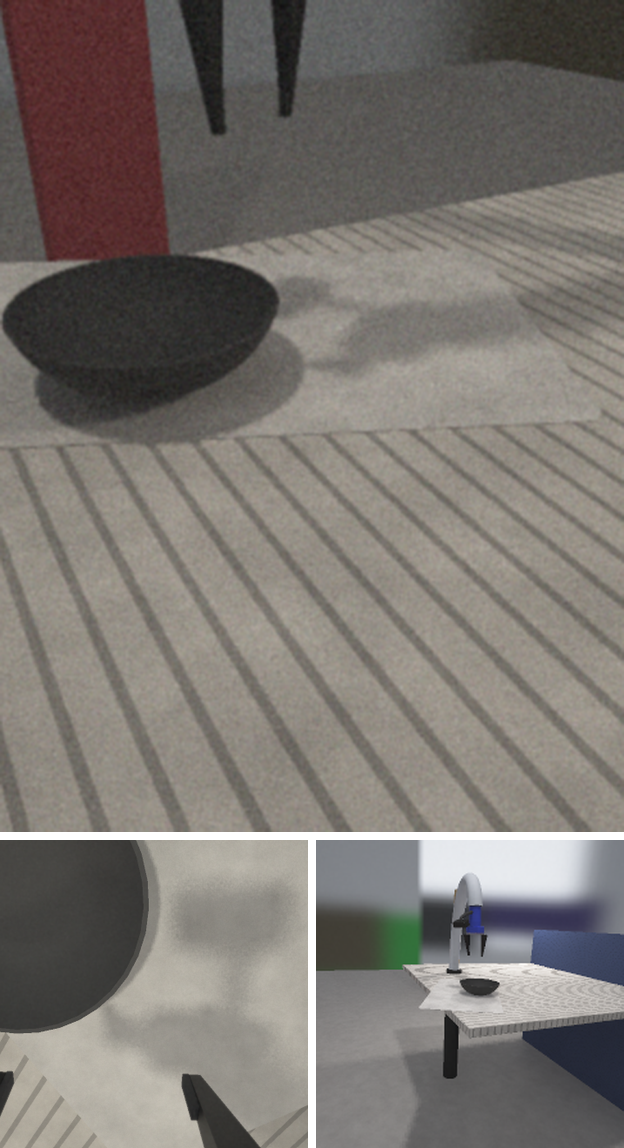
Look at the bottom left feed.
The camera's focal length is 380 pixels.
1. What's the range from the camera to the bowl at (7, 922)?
251 mm
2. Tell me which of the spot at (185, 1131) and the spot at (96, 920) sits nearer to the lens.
The spot at (96, 920)
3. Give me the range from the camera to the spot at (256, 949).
274 mm
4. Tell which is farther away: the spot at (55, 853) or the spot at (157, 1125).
The spot at (157, 1125)
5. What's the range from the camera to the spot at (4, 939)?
256 mm
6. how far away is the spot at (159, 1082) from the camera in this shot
316 mm
